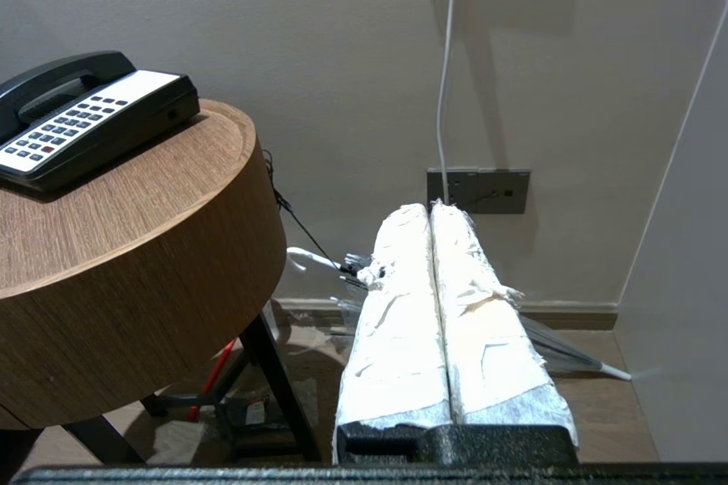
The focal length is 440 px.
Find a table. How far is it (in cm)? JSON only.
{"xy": [113, 296], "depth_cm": 34.8}
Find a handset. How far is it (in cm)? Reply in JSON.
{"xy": [38, 83], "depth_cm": 47.9}
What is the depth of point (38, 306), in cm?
31.7
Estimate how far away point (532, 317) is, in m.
0.972
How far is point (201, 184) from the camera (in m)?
0.421
